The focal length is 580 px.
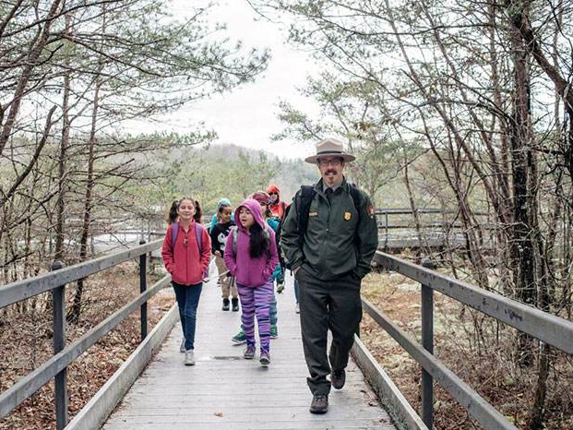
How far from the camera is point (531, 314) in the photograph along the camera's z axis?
2.32m

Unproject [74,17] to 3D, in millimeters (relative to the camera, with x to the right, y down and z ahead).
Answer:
(-2388, -2216, 6472)

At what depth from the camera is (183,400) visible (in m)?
4.89

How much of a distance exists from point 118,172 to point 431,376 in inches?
226

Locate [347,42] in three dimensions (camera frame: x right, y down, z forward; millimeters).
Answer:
(714, -2020, 6785)

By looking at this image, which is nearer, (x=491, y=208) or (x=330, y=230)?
(x=330, y=230)

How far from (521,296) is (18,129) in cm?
541

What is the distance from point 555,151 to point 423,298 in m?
1.72

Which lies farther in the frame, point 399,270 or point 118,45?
point 118,45

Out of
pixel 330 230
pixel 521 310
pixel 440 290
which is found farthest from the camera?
pixel 330 230

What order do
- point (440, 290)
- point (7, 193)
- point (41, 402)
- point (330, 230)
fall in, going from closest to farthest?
point (440, 290)
point (330, 230)
point (7, 193)
point (41, 402)

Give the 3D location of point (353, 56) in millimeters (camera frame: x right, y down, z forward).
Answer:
(882, -2073, 7572)

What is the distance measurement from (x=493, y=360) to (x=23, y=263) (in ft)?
17.2

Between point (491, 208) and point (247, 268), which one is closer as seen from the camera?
point (247, 268)

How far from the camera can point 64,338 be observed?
3.57 m

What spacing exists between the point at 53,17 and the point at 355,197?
2.98 meters

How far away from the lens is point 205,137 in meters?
9.92

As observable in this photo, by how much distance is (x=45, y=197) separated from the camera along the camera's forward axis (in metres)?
6.66

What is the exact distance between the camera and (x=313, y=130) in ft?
72.1

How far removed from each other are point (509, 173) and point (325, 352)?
2.40 m

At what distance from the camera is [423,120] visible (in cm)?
712

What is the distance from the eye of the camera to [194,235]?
622 centimetres

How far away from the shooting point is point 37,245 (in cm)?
742
